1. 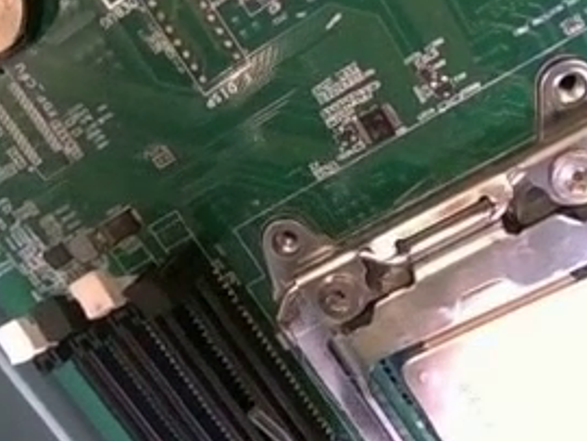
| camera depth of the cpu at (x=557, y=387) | 15 cm |
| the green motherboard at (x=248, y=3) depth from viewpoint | 15 cm |
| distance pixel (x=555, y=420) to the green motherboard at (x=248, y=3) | 9 cm |
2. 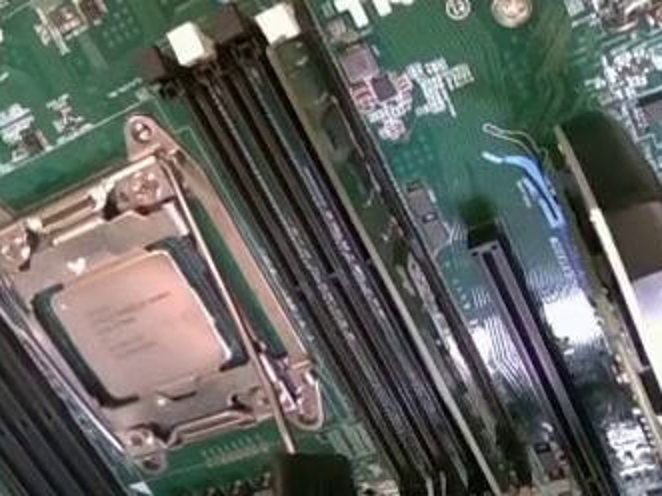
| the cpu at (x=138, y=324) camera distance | 22 cm |
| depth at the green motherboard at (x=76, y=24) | 19 cm |
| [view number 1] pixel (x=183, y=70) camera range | 15 cm |
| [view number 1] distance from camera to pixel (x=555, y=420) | 15 cm |
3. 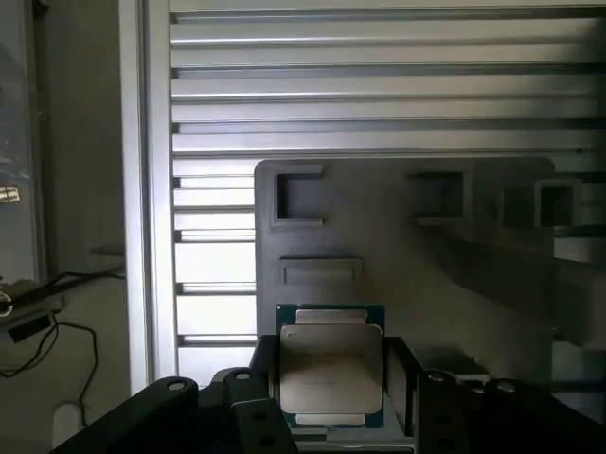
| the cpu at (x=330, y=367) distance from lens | 14 cm |
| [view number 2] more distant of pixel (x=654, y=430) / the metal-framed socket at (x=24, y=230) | the metal-framed socket at (x=24, y=230) |
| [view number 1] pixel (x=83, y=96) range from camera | 16 cm |
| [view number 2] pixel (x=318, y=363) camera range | 22 cm |
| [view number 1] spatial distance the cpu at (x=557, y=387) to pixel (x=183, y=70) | 9 cm |
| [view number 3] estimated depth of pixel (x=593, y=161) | 27 cm |
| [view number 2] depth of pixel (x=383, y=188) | 19 cm |
